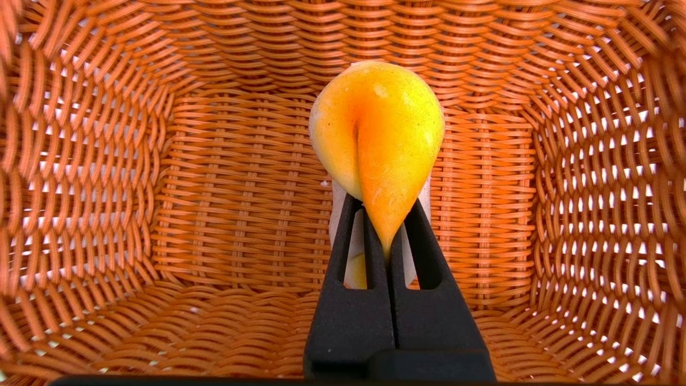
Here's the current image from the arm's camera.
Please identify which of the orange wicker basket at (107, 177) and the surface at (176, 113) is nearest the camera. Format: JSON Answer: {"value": "orange wicker basket at (107, 177)"}
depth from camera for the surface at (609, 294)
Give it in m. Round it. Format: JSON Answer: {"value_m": 0.16}
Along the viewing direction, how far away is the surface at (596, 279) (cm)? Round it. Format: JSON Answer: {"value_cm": 17}
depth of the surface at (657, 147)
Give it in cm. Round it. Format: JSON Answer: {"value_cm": 15}
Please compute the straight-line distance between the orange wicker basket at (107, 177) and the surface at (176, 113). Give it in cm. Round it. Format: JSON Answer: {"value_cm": 6}
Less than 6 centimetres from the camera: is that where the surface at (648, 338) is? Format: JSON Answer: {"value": false}
